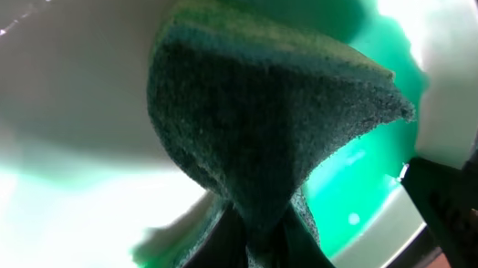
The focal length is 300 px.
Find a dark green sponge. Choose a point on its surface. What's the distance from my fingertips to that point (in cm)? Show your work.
Where the fingertips would meet: pixel (255, 210), depth ≈ 9.5 cm
Dark green sponge: pixel (266, 114), depth ≈ 7.0 cm
Ahead = object depth - fingertip depth = 7.0 - 9.5 = -2.5 cm
Right of the fingertips ≈ 0.3 cm
Down from the fingertips ≈ -3.2 cm
Straight-line distance = √(ahead² + right² + down²) = √((-2.5)² + 0.3² + (-3.2)²) = 4.1 cm
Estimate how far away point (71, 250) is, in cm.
10.0
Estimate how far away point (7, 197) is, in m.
0.082
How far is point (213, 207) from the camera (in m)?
0.110
